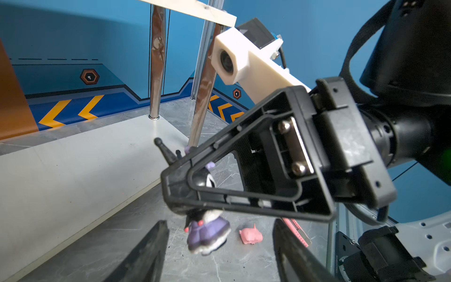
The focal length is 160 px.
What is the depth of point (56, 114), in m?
0.433
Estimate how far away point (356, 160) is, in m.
0.075
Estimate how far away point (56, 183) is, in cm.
26.1
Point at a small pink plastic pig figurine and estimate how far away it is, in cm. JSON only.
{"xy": [251, 235], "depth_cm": 33.6}
